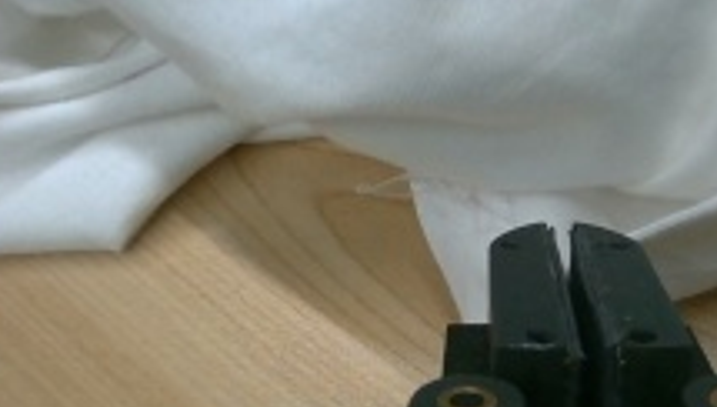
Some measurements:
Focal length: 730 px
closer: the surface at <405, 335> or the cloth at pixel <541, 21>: the cloth at pixel <541, 21>
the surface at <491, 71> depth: 0.098 m
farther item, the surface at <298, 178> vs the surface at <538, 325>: the surface at <298, 178>
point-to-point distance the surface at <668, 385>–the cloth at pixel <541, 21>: 0.055 m
